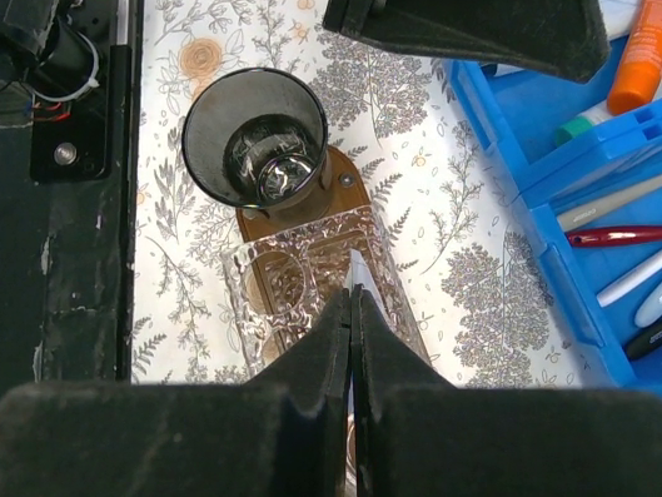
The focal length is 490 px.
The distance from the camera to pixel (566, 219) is 0.363 m.
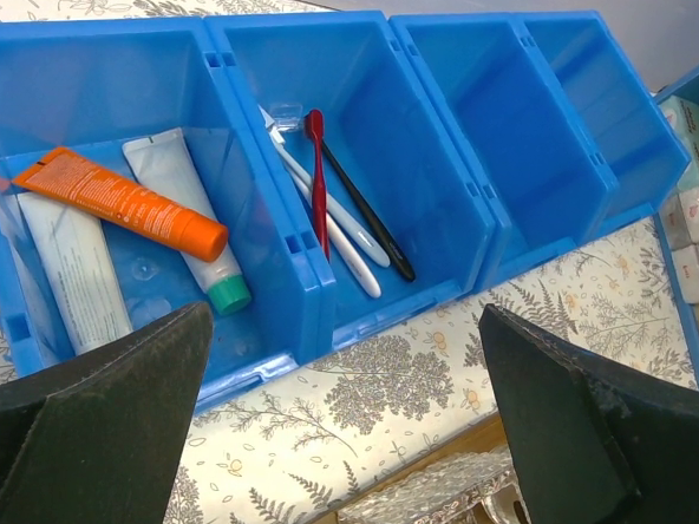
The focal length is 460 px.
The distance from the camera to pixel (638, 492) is 0.069 m.
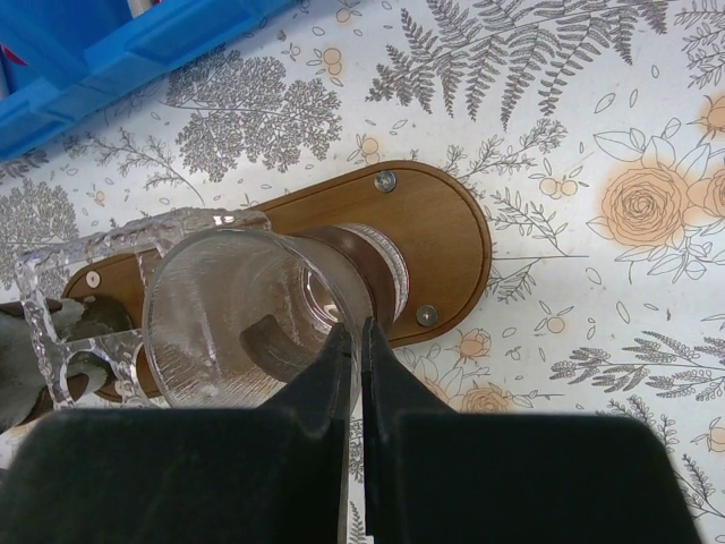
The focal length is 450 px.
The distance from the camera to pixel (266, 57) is 0.281 m.
